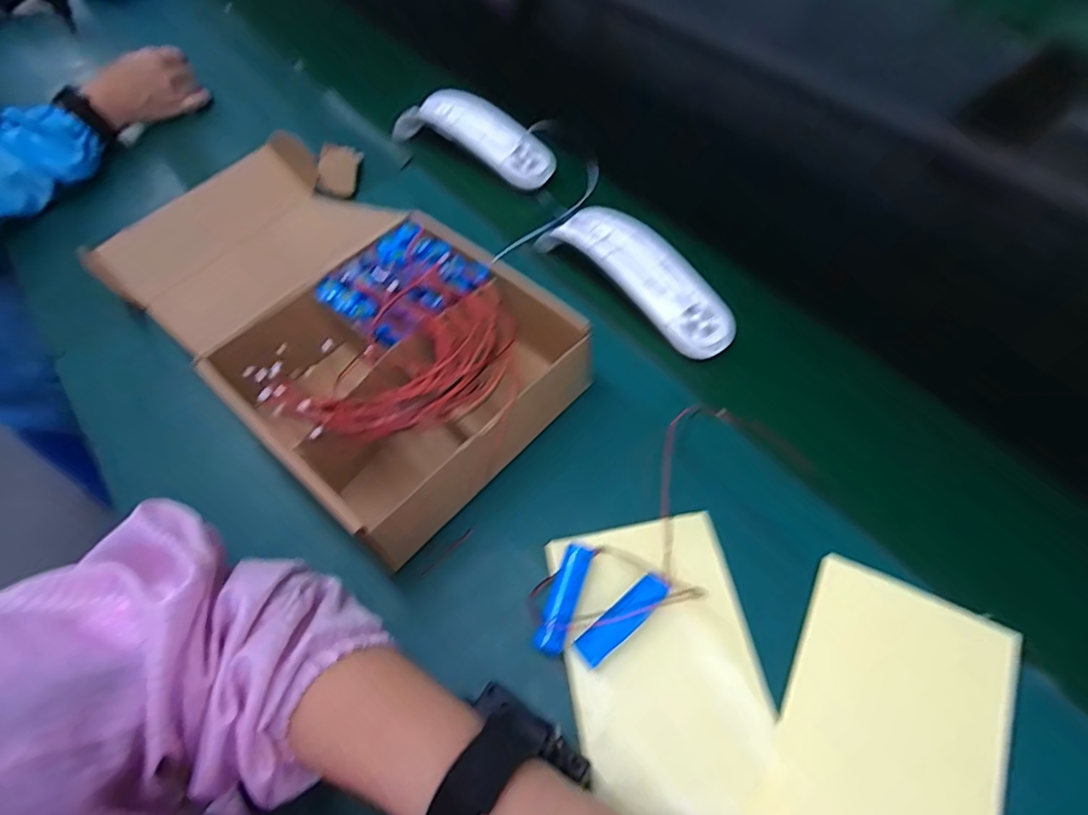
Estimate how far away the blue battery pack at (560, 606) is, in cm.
35.7
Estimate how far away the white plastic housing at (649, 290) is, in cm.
49.8
